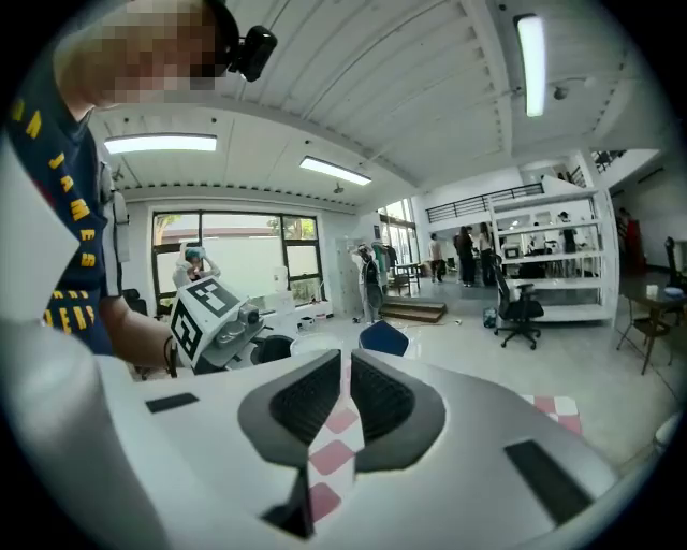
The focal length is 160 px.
Q: Find the depth of pixel column 476, row 193. Answer in a sentence.
A: Its depth is about 5.37 m.
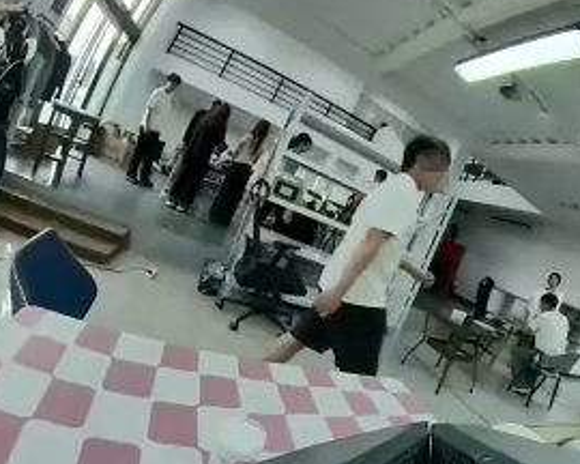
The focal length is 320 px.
Q: Find the depth of pixel column 142, row 430. Answer in a sentence.
A: Its depth is about 0.39 m.
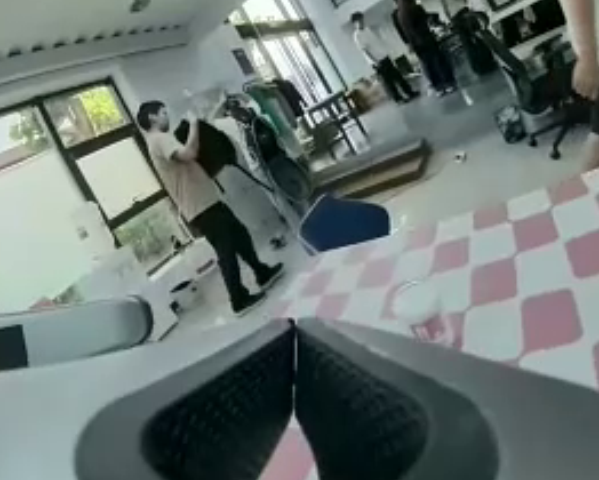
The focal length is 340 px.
Q: Find the depth of pixel column 565, row 81. Answer in a sentence.
A: Its depth is about 1.71 m.
